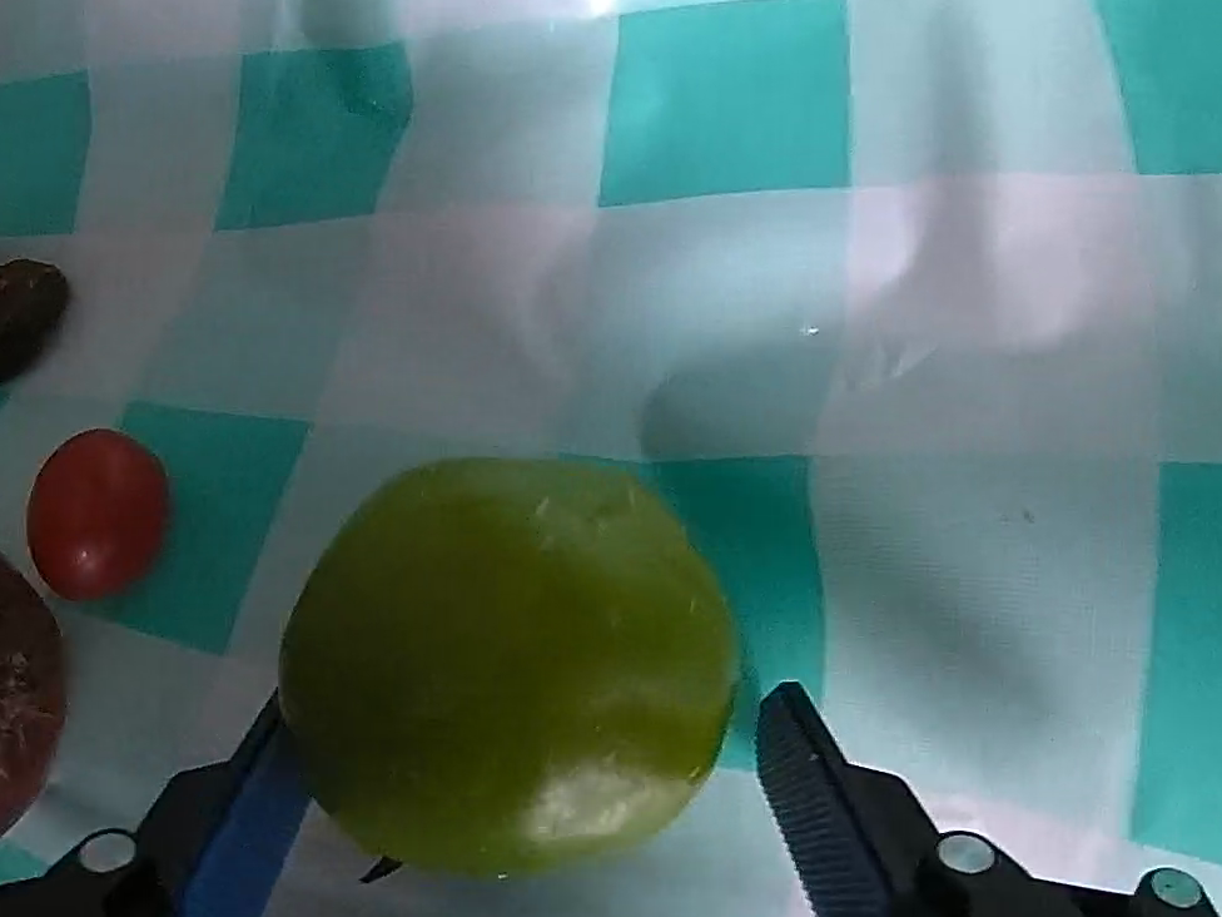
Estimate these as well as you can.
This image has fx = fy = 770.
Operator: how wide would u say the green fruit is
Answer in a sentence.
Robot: Measured across, the green fruit comes to 6.0 cm.
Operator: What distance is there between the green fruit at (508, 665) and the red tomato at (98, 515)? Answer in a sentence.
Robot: Taking depth into account, the green fruit and the red tomato are 10.4 cm apart.
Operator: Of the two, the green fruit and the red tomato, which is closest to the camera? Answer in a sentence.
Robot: Between the green fruit and the red tomato, the lens is nearest to the green fruit.
